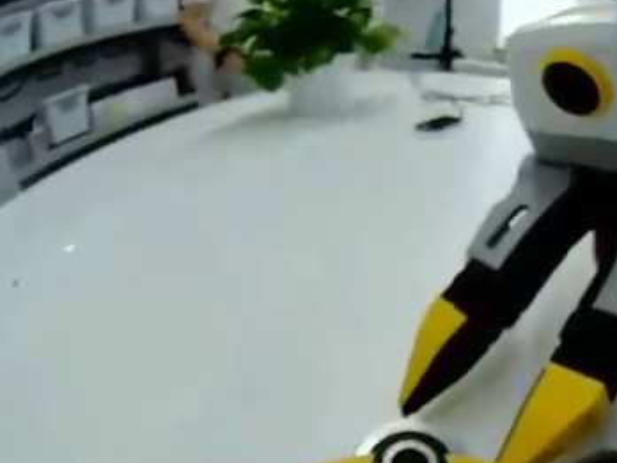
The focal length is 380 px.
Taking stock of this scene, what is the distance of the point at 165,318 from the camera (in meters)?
0.236

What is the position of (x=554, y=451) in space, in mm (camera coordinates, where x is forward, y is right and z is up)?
(82, 72, -67)

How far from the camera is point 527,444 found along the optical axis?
0.086 metres

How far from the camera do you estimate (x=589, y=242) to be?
242 millimetres

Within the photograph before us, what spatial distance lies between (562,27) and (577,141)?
0.154 ft

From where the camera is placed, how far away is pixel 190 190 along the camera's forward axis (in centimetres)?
45.2

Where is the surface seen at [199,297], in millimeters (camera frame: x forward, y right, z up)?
(250, -76, -42)

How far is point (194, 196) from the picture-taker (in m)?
0.434

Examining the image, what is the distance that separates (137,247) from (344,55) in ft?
1.874

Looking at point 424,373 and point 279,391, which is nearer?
point 424,373

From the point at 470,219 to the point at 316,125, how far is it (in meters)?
0.443

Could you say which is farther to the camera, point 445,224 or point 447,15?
point 447,15

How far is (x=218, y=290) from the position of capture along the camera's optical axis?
0.254m

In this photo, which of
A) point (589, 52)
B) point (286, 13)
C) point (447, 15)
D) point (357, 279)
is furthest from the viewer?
point (447, 15)

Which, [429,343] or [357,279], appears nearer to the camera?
[429,343]

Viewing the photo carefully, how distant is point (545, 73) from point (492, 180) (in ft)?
0.944

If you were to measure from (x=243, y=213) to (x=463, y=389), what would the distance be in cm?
26.5

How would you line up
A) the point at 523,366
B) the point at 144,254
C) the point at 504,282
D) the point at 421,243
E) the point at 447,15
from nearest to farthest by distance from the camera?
1. the point at 504,282
2. the point at 523,366
3. the point at 421,243
4. the point at 144,254
5. the point at 447,15

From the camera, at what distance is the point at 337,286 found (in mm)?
238

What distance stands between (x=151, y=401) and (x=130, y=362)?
0.129 ft

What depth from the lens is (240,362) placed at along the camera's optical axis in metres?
0.191

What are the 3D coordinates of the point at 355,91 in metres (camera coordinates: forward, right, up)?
(1.080, 0.122, 0.423)

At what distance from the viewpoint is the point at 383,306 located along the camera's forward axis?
0.703 feet
